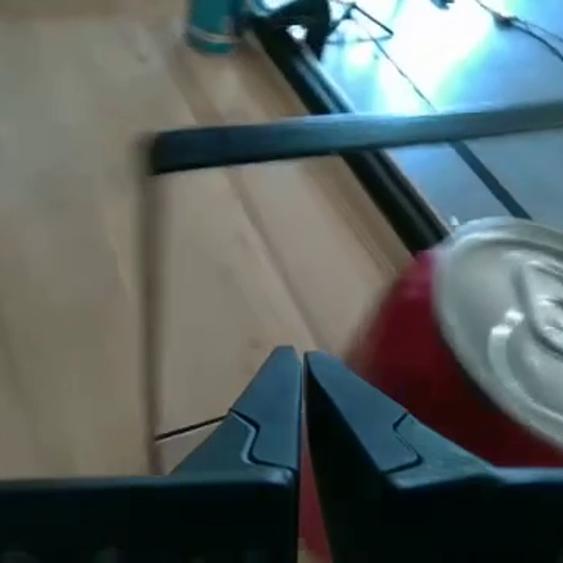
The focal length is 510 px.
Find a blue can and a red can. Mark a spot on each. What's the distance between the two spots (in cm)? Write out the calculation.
Blue can: at (204, 39), depth ~ 42.3 cm
Red can: at (524, 349), depth ~ 11.3 cm
Difference in the image plane ~ 24.4 cm
Depth difference = 42.3 - 11.3 = 31.0 cm
Distance = sqrt(difference in the image plane**2 + depth difference**2) = sqrt(24.4**2 + 31.0**2) = 39.5 cm
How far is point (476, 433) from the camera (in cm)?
11.0
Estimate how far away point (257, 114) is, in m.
0.40
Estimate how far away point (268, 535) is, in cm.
3.5
